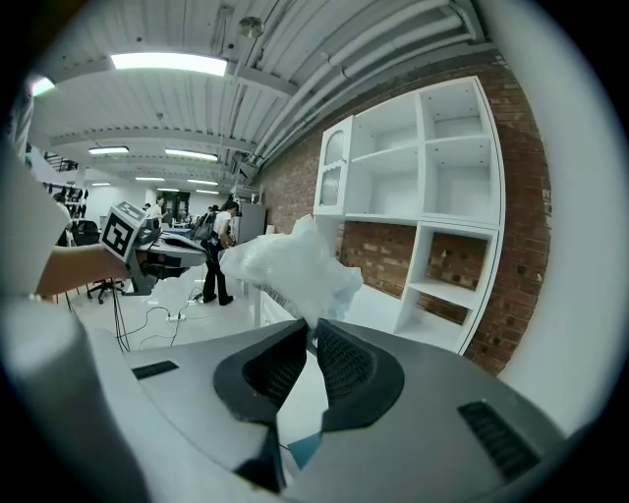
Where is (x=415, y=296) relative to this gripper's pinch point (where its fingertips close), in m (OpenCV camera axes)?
(0.485, 0.161, 0.494)

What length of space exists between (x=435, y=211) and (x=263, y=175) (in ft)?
11.779

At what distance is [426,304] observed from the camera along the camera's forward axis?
69.3 cm

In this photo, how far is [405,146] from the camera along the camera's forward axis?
1.671ft

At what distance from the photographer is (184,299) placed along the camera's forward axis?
167.3 cm

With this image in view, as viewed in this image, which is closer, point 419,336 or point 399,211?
point 419,336

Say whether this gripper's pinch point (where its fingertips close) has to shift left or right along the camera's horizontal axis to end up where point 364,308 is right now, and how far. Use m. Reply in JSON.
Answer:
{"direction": "right", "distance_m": 0.298}

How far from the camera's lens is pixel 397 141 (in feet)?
2.439

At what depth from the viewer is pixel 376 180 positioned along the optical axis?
893mm

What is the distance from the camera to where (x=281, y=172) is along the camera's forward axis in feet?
7.831

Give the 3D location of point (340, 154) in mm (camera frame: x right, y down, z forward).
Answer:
(171, -601, 829)

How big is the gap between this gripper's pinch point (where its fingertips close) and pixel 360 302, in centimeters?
86.2

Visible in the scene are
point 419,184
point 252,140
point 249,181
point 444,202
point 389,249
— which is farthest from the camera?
point 249,181

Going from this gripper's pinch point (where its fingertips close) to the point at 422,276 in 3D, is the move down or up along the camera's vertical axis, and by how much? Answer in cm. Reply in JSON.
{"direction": "down", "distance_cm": 6.8}

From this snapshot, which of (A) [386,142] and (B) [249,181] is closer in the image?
(A) [386,142]

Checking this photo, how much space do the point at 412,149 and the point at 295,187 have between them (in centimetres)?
165.8

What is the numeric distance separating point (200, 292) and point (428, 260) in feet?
9.137

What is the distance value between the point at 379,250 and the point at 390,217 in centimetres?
40.9

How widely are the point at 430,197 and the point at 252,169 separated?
389.0 cm

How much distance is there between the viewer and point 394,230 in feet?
2.853

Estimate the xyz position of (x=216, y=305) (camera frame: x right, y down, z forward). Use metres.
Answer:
(-1.325, 0.749, 1.769)

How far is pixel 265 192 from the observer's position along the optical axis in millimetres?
3029

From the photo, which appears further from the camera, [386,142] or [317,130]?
[317,130]

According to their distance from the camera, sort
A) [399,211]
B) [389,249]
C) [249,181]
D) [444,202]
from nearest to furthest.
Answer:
[444,202] < [399,211] < [389,249] < [249,181]

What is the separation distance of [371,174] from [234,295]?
7.752ft

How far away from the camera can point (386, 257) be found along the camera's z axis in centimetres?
91.6

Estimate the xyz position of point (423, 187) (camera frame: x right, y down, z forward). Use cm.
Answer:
(42.3, -24.5, 47.0)
